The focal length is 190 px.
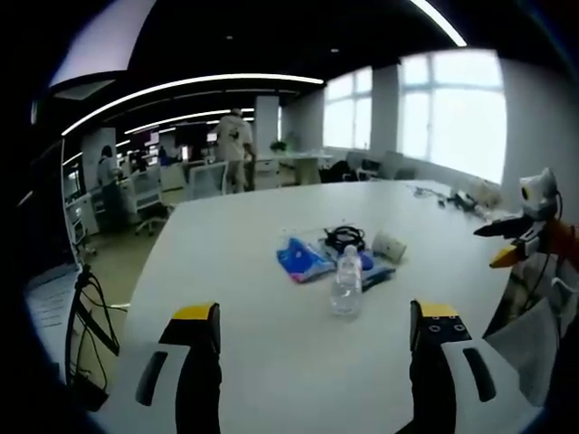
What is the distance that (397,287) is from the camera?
0.383 m

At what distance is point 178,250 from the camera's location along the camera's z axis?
48.9 cm

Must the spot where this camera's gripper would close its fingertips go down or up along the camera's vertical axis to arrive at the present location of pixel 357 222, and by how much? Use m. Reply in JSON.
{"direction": "up", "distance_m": 0.050}

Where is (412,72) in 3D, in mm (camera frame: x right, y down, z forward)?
(1545, -2266, 1918)

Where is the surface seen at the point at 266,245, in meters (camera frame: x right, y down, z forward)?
(-0.126, 0.066, 0.546)

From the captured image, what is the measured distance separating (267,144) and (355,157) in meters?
3.293

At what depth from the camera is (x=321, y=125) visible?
4349 mm

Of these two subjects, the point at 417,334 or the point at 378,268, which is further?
the point at 378,268

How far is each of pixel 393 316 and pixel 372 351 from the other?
8.9 centimetres

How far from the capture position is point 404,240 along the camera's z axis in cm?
58.8

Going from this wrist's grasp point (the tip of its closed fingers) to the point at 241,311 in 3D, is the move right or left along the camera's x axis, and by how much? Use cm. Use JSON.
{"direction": "left", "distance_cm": 12.8}

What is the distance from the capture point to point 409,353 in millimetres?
231

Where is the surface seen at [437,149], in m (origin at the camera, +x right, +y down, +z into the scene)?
(1.730, -0.990, 2.046)

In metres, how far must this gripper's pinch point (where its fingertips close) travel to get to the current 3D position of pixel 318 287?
0.286

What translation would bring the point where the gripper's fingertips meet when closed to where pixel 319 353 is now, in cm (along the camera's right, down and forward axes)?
(1.8, 15.3, 12.3)

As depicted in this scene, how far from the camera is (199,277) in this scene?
1.296ft

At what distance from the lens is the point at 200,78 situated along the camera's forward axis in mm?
2501

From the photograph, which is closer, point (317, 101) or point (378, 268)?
point (378, 268)

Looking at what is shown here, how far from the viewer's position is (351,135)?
3.548 m

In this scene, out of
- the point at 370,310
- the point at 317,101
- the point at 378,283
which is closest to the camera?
the point at 370,310

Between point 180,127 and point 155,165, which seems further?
point 180,127

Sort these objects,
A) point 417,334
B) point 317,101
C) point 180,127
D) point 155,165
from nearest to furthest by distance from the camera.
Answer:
1. point 417,334
2. point 155,165
3. point 180,127
4. point 317,101

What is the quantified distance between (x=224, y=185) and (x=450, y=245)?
1.809m

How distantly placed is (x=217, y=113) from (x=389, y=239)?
19.848 feet

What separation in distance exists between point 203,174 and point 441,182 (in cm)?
274.8

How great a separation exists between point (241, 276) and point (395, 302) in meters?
0.347

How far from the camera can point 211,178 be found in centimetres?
151.4
